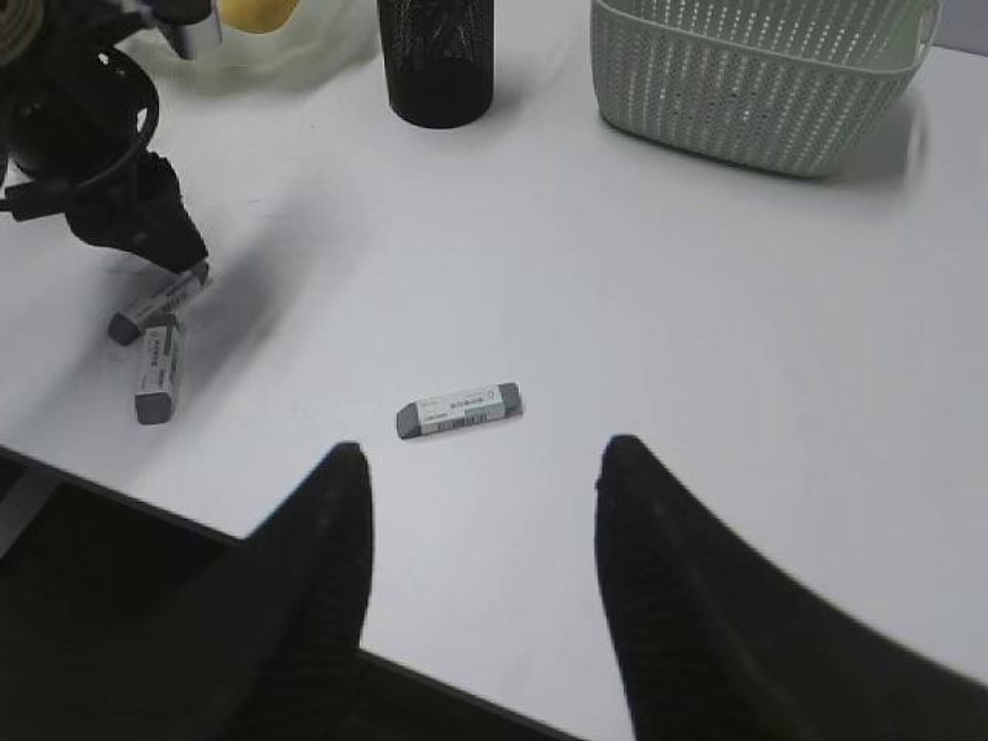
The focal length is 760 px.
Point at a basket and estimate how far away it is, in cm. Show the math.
Pixel: (777, 85)
Edges: (596, 88), (903, 88)
Span in the image = 903 - 596 = 307 px
True span ≈ 18.1 cm
Distance from the camera = focal length × true span / span in the image = 760 × 18.1 / 307 = 44.8 cm
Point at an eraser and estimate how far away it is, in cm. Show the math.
Pixel: (437, 416)
Edges: (397, 423), (521, 398)
Span in the image = √((521 - 397)² + (423 - 398)²) = 126 px
True span ≈ 6.3 cm
Distance from the camera = focal length × true span / span in the image = 760 × 6.3 / 126 = 38.0 cm
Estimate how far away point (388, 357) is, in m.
0.408
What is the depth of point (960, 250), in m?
0.461
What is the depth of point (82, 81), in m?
0.306
